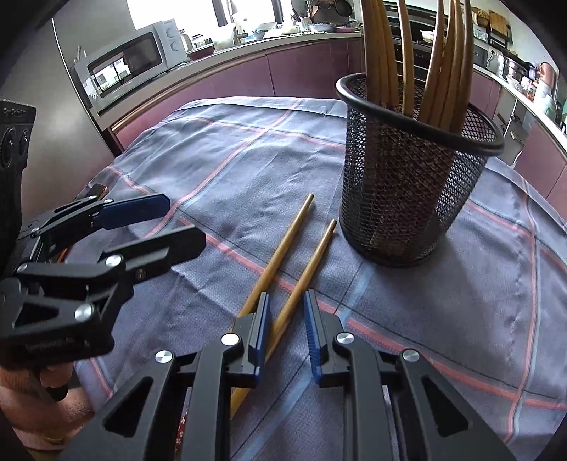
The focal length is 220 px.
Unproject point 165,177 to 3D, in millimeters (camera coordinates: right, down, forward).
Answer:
(-144, -82, 225)

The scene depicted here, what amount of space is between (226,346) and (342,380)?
4.4 cm

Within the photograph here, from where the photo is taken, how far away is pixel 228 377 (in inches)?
2.48

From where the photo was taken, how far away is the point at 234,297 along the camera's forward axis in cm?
13.6

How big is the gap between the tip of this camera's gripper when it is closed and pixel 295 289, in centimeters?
1.1

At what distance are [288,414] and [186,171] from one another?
249 mm

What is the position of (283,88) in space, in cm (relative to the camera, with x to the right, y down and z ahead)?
(-0.6, -80.2, 90.0)

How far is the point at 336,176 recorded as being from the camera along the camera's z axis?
182mm

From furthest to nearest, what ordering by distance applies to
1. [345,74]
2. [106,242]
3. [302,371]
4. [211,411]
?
[345,74] > [106,242] > [302,371] > [211,411]

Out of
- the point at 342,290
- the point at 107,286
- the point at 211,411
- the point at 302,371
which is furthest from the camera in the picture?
the point at 342,290

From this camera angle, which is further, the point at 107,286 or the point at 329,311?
the point at 329,311

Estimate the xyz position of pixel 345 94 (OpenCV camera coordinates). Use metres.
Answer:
(0.026, -0.064, 0.074)

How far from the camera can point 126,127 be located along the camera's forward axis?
43.6 cm

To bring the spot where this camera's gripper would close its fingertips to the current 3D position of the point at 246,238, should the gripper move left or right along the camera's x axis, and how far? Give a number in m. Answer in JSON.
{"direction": "left", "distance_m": 0.030}

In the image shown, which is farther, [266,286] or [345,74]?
[345,74]

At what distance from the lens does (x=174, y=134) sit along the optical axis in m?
0.289

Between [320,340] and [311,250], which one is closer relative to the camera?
[320,340]

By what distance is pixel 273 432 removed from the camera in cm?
8.8

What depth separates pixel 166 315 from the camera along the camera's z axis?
5.28 inches

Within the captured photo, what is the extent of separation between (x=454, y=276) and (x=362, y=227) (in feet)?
0.259

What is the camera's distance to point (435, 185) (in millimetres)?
74

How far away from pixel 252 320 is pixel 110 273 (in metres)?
0.065

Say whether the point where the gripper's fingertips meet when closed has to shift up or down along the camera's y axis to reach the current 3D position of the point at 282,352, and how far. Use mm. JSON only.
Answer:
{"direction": "down", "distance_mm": 25}

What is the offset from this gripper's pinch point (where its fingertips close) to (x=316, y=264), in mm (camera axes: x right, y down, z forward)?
(19, -25, 9)

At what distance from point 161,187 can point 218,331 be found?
0.178 m

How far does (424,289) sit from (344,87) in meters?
0.125

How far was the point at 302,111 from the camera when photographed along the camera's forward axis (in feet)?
0.842
